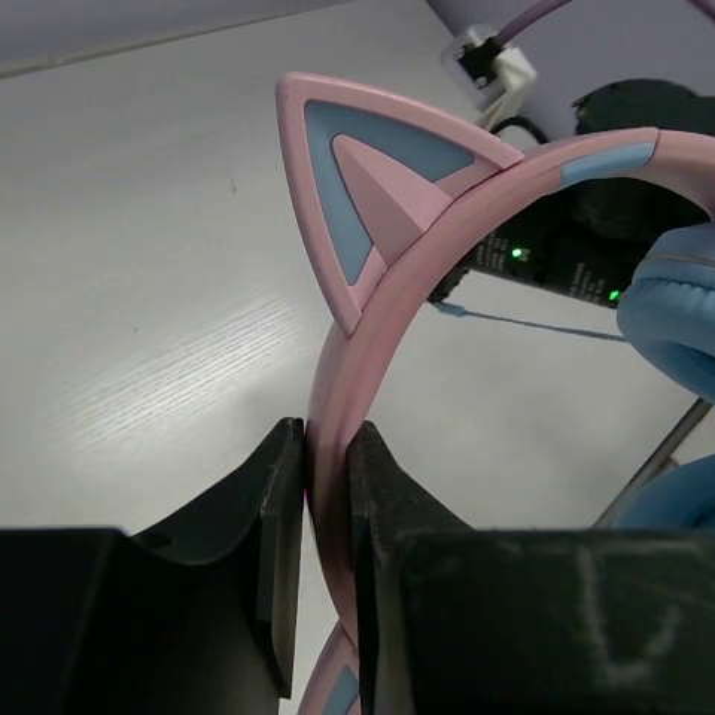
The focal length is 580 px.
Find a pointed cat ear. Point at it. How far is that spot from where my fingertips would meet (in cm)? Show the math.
Where the fingertips would meet: at (326, 429), depth ≈ 14.9 cm
Pointed cat ear: at (377, 163), depth ≈ 11.6 cm
Forward = object depth - fingertip depth = 11.6 - 14.9 = -3.3 cm
Right of the fingertips ≈ 1.1 cm
Down from the fingertips ≈ -5.6 cm
Distance = √(forward² + right² + down²) = √((-3.3)² + 1.1² + (-5.6)²) = 6.6 cm
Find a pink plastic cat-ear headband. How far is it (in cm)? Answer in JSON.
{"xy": [399, 185], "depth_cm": 11.7}
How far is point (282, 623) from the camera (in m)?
0.10
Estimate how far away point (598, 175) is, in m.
0.12
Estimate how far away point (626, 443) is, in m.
0.69
